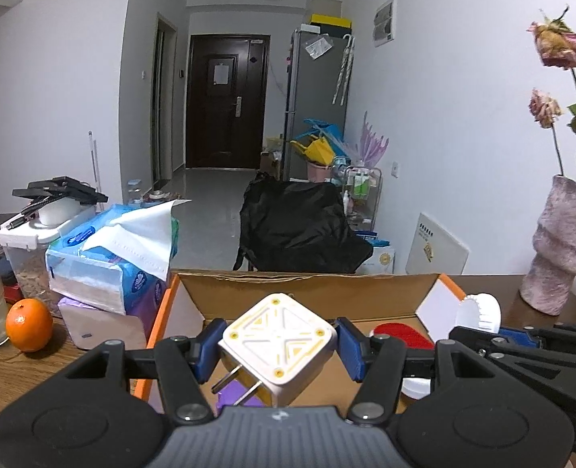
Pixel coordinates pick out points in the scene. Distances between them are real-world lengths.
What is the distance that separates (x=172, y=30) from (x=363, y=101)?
265.5cm

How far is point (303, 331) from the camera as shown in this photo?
12.5cm

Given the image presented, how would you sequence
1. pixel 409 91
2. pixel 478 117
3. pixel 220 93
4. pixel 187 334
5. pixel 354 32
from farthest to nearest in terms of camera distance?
1. pixel 220 93
2. pixel 354 32
3. pixel 409 91
4. pixel 478 117
5. pixel 187 334

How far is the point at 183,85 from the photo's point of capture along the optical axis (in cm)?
382.9

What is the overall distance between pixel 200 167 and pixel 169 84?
1.490m

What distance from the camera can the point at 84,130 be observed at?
202.4 centimetres

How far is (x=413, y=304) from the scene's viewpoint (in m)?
0.370

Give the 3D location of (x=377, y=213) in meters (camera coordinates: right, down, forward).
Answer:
(0.596, -0.142, 1.948)

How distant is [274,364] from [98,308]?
0.222 metres

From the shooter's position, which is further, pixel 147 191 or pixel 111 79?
pixel 147 191

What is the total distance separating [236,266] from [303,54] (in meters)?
2.234

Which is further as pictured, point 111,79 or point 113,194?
point 113,194

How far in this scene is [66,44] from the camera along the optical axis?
166.5 centimetres

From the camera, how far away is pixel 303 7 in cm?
338.3

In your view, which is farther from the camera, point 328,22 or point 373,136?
point 328,22

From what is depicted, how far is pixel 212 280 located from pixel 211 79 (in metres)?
4.449

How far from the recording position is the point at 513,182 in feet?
2.571

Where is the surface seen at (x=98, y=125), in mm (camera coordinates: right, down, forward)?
(-1573, -931, 2040)

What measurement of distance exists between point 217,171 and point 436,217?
3648mm

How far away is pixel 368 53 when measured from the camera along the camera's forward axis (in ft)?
6.759

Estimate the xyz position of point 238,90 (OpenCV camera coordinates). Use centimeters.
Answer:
(-72.1, -213.5, 406.3)

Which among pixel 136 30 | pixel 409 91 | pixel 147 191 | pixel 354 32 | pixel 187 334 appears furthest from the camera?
pixel 147 191

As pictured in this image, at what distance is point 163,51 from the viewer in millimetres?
3059
